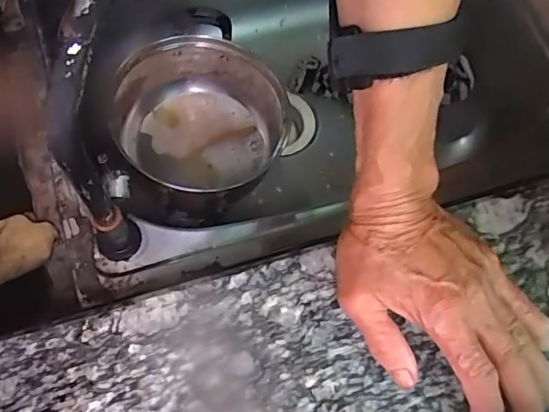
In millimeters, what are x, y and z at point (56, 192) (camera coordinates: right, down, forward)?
(-212, -13, 456)

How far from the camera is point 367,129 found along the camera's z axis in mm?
310

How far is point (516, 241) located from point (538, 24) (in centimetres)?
38.2

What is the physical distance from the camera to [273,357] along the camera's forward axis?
1.040ft

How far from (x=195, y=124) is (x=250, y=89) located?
8.9cm

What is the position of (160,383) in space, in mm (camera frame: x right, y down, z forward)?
(-70, 106, 298)

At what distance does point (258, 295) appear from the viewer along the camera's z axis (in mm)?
328

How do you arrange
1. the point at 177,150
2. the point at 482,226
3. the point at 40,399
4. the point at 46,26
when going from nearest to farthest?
1. the point at 40,399
2. the point at 482,226
3. the point at 46,26
4. the point at 177,150

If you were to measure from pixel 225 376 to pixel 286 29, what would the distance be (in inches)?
23.04

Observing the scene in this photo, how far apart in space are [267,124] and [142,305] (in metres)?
0.40

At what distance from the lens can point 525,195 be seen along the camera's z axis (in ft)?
1.25

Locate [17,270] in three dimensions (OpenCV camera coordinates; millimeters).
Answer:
(-232, 59, 423)

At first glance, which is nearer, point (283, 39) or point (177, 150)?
point (177, 150)

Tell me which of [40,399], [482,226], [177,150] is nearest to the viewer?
[40,399]

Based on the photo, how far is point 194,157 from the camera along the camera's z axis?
66.8cm

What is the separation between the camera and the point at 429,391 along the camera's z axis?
325 millimetres

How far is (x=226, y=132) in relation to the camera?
0.69 meters

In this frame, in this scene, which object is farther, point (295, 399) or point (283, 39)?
point (283, 39)

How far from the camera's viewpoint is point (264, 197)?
656mm

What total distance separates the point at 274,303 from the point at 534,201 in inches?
7.58

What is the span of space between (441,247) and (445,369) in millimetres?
74

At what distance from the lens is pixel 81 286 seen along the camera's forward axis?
1.425 feet

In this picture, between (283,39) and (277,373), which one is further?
(283,39)
